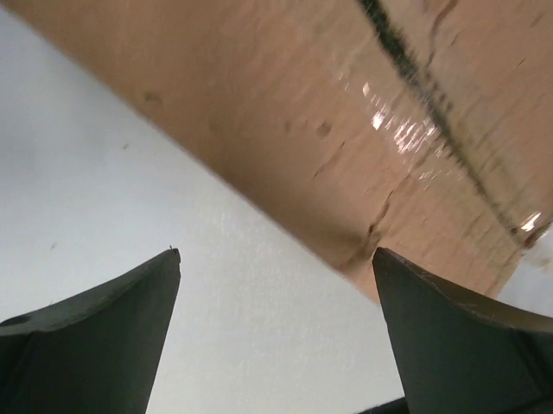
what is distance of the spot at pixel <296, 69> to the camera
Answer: About 12.6cm
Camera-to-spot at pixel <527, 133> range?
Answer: About 18.0cm
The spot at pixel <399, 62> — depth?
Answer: About 14.1cm
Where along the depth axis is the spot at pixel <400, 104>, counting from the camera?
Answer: About 14.7cm
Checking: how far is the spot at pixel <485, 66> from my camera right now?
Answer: About 15.7cm
